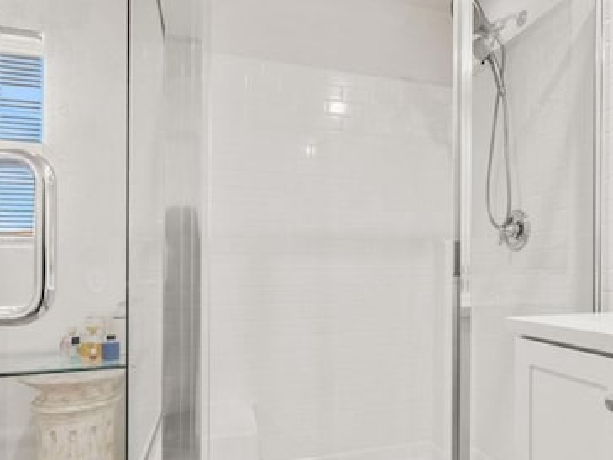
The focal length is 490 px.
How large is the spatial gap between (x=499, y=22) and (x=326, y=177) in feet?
3.32

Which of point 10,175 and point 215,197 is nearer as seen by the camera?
point 10,175

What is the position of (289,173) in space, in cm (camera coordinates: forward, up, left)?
(236, 26, 6)

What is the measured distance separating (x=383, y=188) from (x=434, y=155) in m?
0.32

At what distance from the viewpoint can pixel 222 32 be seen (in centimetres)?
237

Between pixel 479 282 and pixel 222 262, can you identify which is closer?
pixel 479 282

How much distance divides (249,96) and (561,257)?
1.54 meters

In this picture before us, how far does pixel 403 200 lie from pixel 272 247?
0.70m

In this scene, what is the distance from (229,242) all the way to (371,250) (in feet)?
2.22

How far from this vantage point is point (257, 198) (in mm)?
2326

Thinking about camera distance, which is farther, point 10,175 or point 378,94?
point 378,94

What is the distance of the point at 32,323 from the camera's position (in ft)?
2.36

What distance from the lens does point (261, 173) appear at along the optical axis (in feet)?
7.67

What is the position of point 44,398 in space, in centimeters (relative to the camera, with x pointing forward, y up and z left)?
(78, -26, 39)

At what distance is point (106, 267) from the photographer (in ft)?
3.08

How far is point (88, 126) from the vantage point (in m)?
0.89

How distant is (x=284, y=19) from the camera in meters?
2.42

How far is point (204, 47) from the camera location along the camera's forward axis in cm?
157

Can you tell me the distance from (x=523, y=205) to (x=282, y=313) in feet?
3.86

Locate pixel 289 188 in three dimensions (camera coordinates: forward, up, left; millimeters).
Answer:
(2350, 186, 65)

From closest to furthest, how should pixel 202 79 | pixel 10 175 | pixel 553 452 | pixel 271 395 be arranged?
pixel 10 175 → pixel 553 452 → pixel 202 79 → pixel 271 395

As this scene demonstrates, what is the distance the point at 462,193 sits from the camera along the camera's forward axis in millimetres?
1411

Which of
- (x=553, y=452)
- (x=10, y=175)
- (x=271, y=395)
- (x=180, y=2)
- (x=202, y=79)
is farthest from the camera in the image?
(x=271, y=395)
